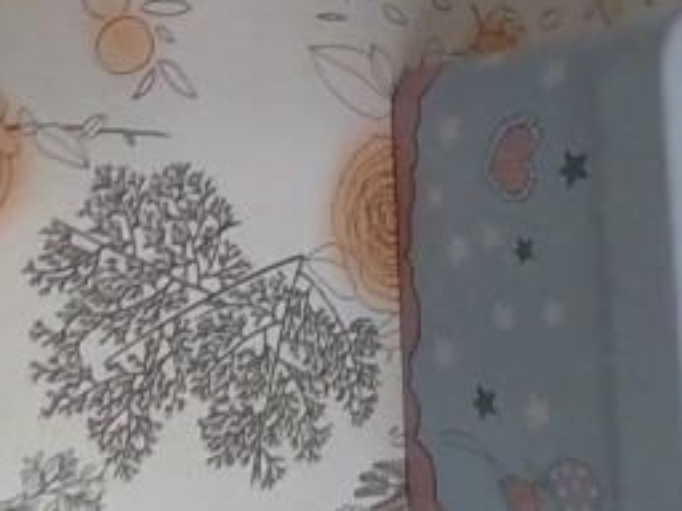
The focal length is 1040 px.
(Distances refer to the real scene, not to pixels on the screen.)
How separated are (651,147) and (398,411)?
0.089 m

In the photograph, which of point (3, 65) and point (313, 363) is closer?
point (3, 65)

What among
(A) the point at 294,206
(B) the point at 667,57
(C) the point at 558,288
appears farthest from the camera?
(A) the point at 294,206

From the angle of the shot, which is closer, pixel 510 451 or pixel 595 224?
pixel 595 224

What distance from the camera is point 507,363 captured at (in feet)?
0.708

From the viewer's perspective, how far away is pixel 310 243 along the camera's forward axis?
227 millimetres

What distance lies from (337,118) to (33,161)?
7.2 centimetres

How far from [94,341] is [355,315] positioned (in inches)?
2.46

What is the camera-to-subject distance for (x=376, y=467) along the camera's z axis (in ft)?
0.781

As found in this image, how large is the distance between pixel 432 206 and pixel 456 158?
0.013 meters

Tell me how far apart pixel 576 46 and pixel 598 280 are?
0.147 ft

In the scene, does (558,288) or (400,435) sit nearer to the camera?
(558,288)

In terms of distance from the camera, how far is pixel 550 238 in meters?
0.204

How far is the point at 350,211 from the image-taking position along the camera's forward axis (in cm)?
23.4

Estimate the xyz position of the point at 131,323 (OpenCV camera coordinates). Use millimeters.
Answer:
(-40, 13, 201)

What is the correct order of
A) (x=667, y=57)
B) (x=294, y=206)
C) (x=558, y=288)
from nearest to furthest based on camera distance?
(x=667, y=57), (x=558, y=288), (x=294, y=206)

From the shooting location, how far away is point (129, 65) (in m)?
0.199

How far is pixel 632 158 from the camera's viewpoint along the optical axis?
18.7cm

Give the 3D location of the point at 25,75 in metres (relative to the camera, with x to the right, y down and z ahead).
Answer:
(-0.059, -0.033, 0.186)

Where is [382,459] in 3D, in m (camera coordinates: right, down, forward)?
(0.009, 0.044, 0.239)

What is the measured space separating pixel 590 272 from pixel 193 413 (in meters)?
0.081

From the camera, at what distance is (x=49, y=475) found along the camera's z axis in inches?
7.52

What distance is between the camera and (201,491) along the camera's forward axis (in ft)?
0.691
